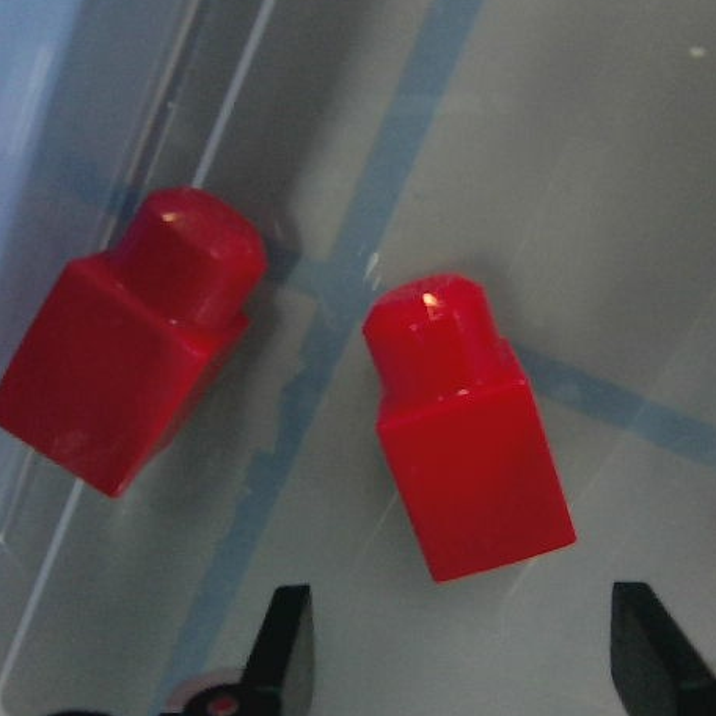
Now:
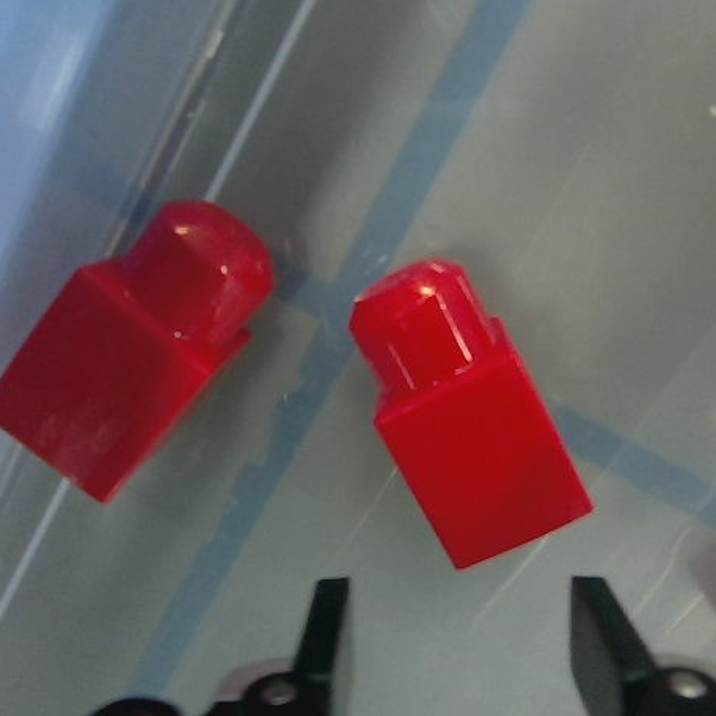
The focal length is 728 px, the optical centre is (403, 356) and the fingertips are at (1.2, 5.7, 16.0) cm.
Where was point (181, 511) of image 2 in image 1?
[195, 502]
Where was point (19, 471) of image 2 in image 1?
[33, 476]
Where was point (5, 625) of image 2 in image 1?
[33, 633]
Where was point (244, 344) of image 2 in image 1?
[242, 330]
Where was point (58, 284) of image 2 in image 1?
[50, 280]
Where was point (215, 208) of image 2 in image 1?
[202, 193]
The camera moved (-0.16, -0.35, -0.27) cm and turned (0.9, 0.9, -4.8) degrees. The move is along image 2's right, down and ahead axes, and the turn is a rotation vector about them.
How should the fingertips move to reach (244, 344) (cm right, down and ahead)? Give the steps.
In image 1: (242, 330)
Lens distortion: small
With the camera's turn undone = (242, 330) rotated by (-0.9, -0.9, 4.8) degrees = (232, 327)
Shift in y = 327 - 344 = -17 px
Pixels from centre = 327 - 356 = -29 px
Depth = (focal length * move down - pixels from centre * move ahead) / shift = (728 * (-0.35) - (-29) * (-0.27)) / (-17) = (-254.8 - 7.83) / (-17) = -262.63 / (-17) = 15.4 cm
Right of the camera = (x - centre x) * depth / focal length = (244 - 403) * 15.4 / 728 = -3.4 cm
Down from the camera = (y - centre y) * depth / focal length = (344 - 356) * 15.4 / 728 = -0.3 cm
Offset = (right, down, depth) - fingertips = (-3.4, -0.3, 15.4) - (1.2, 5.7, 16.0) = (-4.6, -6.0, -0.6) cm
Between the fingers? no
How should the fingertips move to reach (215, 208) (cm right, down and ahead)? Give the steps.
In image 1: (202, 193)
Lens distortion: small
With the camera's turn undone = (202, 193) rotated by (-0.9, -0.9, 4.8) degrees = (204, 188)
Shift in y = 188 - 208 = -20 px
Pixels from centre = 188 - 356 = -168 px
Depth = (focal length * move down - pixels from centre * move ahead) / shift = (728 * (-0.35) - (-168) * (-0.27)) / (-20) = (-254.8 - 45.36) / (-20) = -300.16 / (-20) = 15.0 cm
Right of the camera = (x - centre x) * depth / focal length = (215 - 403) * 15.0 / 728 = -3.9 cm
Down from the camera = (y - centre y) * depth / focal length = (208 - 356) * 15.0 / 728 = -3.0 cm
Offset = (right, down, depth) - fingertips = (-3.9, -3.0, 15.0) - (1.2, 5.7, 16.0) = (-5.1, -8.7, -1.0) cm
Between the fingers? no
